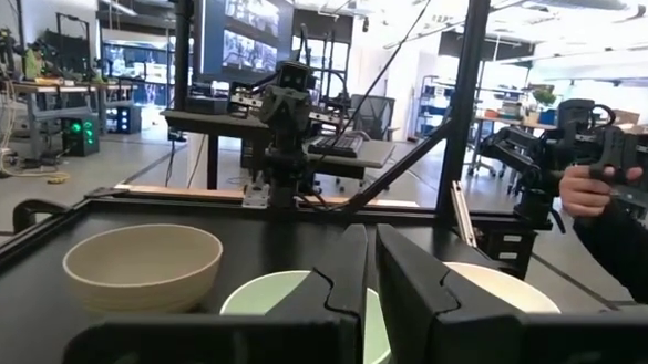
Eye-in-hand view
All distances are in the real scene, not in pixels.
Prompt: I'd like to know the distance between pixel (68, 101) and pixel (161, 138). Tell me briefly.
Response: approx 4 feet

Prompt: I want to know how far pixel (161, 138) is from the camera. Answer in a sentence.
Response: It's 19 feet away.

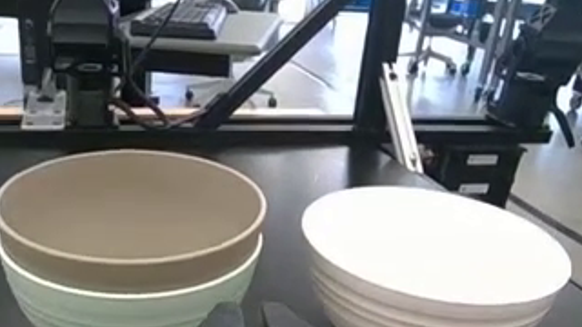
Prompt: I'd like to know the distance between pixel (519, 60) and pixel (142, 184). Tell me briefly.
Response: approx 2 feet

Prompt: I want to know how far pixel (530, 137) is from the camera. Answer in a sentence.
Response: It's 3 feet away.

